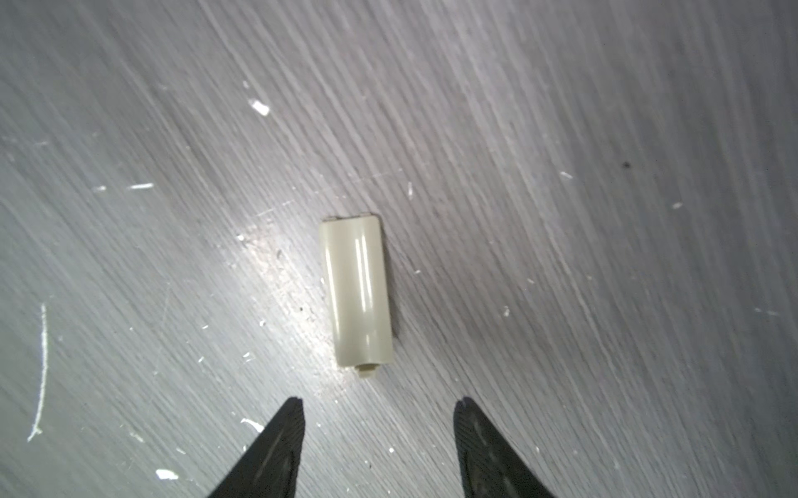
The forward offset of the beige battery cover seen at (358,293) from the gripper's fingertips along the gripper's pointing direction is 1.4 inches.
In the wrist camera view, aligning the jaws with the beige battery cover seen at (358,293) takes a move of 0.3 inches to the left and 0.8 inches up.
